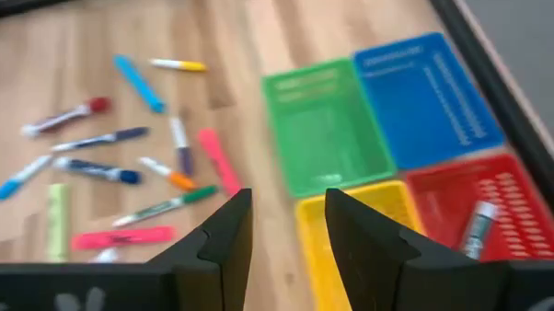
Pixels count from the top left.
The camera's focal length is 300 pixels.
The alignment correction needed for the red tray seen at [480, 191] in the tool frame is 243 mm to the right and 113 mm down.
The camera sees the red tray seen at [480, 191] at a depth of 340 mm.
